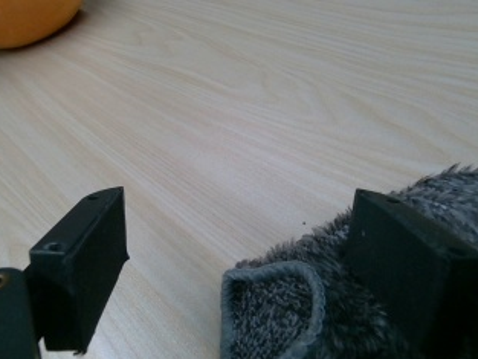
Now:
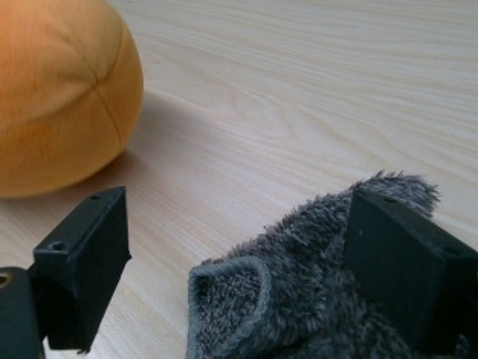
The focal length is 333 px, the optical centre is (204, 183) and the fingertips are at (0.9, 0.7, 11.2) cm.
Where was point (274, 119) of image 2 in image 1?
[310, 102]
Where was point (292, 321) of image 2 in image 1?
[350, 341]
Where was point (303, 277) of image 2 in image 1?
[355, 285]
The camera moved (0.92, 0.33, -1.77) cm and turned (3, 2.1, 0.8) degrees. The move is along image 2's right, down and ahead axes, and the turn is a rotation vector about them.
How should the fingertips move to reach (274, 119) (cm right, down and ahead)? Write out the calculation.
Same point in image 1: (310, 102)
Lens distortion: small
Corrected for the turn = (310, 102) rotated by (-3, -2.1, -0.8) degrees = (295, 120)
Disparity in x = 295 − 274 = 21 px
Pixels from centre = 295 − 204 = 91 px
Depth = (focal length × move right − pixels from centre × move ahead) ÷ disparity = (333 × 0.92 − 91 × (-1.77)) ÷ 21 = (306.36 − (-161.07)) ÷ 21 = 467.43 ÷ 21 = 22.3 cm
Right of the camera = (x − centre x) × depth ÷ focal length = (274 − 204) × 22.3 ÷ 333 = 4.7 cm
Down from the camera = (y − centre y) × depth ÷ focal length = (119 − 183) × 22.3 ÷ 333 = -4.3 cm
From the fingertips = (right, down, depth) − fingertips = (4.7, -4.3, 22.3) − (0.9, 0.7, 11.2) = (3.8, -5.0, 11.1) cm
Between the fingers? no
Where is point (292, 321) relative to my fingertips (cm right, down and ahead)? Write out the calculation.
Same point in image 1: (350, 341)
Lens distortion: small
Corrected for the turn = (350, 341) rotated by (-3, -2.1, -0.8) degrees = (342, 358)
Disparity in x = 342 − 292 = 50 px
Pixels from centre = 342 − 204 = 138 px
Depth = (focal length × move right − pixels from centre × move ahead) ÷ disparity = (333 × 0.92 − 138 × (-1.77)) ÷ 50 = (306.36 − (-244.26)) ÷ 50 = 550.62 ÷ 50 = 11.0 cm
Right of the camera = (x − centre x) × depth ÷ focal length = (292 − 204) × 11.0 ÷ 333 = 2.9 cm
Down from the camera = (y − centre y) × depth ÷ focal length = (321 − 183) × 11.0 ÷ 333 = 4.6 cm
From the fingertips = (right, down, depth) − fingertips = (2.9, 4.6, 11.0) − (0.9, 0.7, 11.2) = (2.0, 3.9, -0.2) cm
Between the fingers? no
